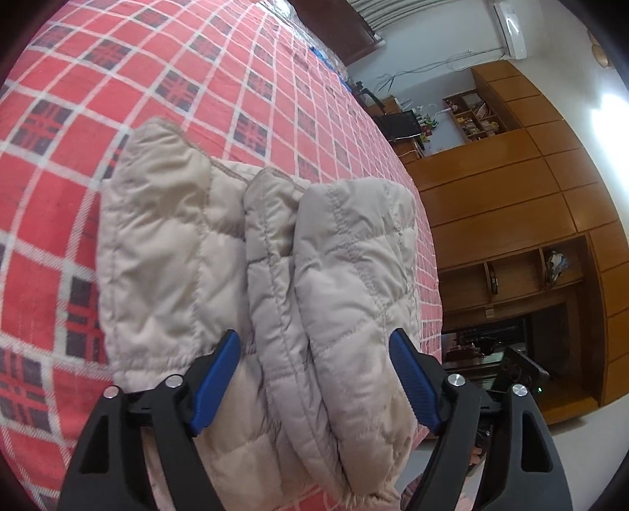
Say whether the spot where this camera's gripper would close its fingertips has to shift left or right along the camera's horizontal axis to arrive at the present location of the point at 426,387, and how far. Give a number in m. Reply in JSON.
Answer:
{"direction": "right", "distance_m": 0.042}

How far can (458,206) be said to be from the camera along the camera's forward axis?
156.0 cm

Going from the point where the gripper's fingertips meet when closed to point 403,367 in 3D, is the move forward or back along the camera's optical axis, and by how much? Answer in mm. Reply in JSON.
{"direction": "back", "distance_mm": 33}

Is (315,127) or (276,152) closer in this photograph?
(276,152)

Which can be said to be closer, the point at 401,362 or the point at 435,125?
the point at 401,362

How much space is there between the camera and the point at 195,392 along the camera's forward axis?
2.90 inches

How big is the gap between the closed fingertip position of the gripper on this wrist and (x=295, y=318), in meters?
0.013

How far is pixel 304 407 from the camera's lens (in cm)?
11.5

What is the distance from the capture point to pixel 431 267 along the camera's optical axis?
2.381 ft

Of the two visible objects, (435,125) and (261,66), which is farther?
(435,125)

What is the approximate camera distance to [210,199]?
5.07 inches

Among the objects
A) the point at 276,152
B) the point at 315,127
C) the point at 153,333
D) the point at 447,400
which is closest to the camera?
the point at 447,400

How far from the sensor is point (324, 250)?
144 millimetres

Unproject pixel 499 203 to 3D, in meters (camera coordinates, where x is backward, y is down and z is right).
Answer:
(-1.330, -0.482, 1.345)

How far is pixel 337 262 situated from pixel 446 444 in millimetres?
112

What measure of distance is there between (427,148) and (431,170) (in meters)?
0.874

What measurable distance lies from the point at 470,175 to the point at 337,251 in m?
1.974

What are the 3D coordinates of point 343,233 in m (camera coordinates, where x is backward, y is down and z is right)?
(-0.145, -0.022, 0.017)

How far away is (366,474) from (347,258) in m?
0.143

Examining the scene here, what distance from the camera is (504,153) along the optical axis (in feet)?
4.330

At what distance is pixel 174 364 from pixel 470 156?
2204 mm

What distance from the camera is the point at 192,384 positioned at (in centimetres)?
7.7

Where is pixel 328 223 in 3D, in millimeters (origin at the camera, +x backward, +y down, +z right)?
(-145, -28, 8)

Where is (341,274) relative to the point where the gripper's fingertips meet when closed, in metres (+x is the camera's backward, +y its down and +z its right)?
(-0.010, -0.032, 0.016)

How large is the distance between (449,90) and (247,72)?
3.074 m

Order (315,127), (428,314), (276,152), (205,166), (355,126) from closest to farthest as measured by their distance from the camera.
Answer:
(205,166)
(276,152)
(315,127)
(355,126)
(428,314)

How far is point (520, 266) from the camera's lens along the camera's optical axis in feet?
4.145
